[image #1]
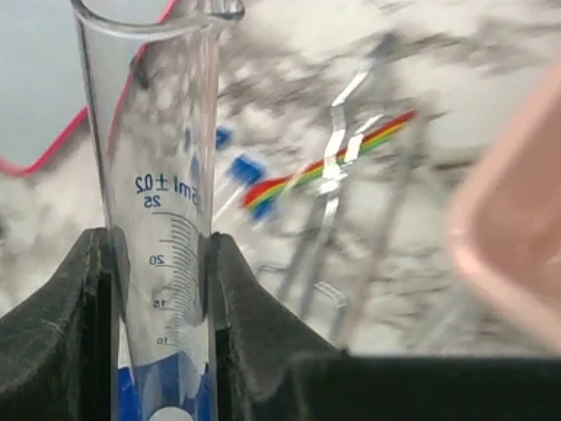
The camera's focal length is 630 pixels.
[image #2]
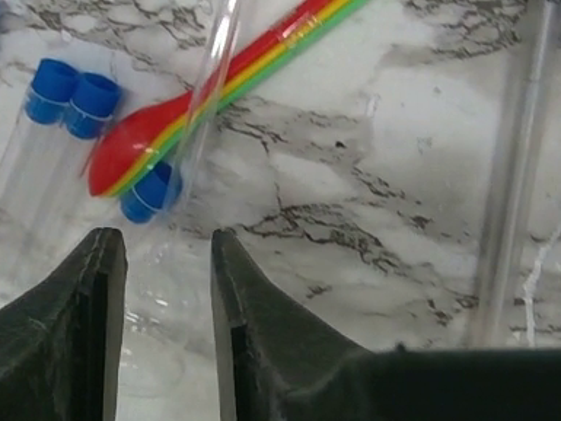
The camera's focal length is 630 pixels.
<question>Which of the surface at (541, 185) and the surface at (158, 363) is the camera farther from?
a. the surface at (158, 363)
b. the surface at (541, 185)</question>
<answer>a</answer>
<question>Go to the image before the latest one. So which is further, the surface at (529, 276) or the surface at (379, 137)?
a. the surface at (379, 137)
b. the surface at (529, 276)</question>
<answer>a</answer>
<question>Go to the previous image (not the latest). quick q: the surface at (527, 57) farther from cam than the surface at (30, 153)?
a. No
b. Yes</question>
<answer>a</answer>
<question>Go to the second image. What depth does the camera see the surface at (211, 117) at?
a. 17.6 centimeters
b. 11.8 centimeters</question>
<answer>a</answer>
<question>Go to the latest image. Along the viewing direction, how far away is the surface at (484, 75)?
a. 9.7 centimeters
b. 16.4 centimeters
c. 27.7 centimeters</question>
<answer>b</answer>
